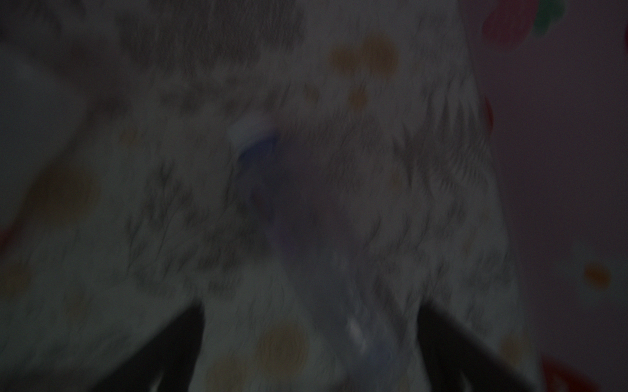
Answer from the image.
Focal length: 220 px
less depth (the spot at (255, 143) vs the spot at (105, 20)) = the spot at (255, 143)
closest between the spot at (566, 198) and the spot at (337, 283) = the spot at (337, 283)
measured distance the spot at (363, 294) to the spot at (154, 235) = 5.8 in
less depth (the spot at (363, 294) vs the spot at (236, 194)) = the spot at (363, 294)
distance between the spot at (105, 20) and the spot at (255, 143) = 6.1 in
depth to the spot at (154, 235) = 6.1 in
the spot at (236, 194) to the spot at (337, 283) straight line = 3.8 in
